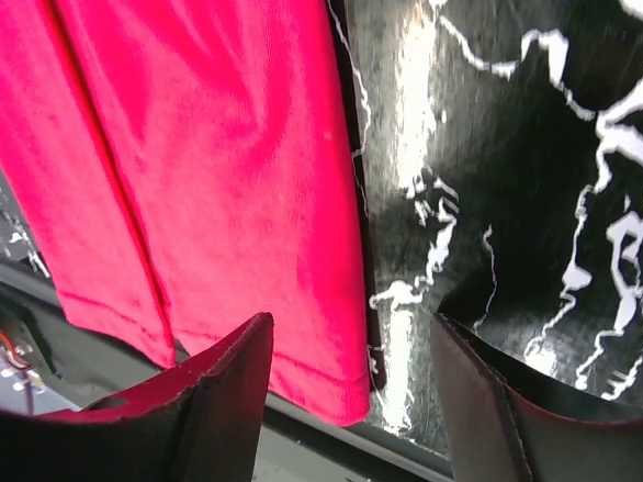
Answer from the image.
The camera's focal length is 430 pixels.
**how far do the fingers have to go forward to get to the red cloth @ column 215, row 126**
That'd be 5.5 centimetres.

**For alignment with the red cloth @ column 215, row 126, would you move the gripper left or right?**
From what I can see, left.

